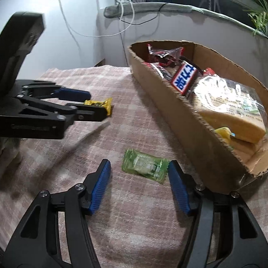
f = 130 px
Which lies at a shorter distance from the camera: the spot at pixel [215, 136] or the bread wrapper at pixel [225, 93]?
spot at pixel [215, 136]

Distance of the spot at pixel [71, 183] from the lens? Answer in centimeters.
11.7

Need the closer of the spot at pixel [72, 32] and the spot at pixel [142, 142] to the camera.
spot at pixel [142, 142]

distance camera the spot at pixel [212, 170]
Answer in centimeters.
8.4

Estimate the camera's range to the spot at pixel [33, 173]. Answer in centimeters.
12.1

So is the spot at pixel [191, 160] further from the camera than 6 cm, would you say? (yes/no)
yes

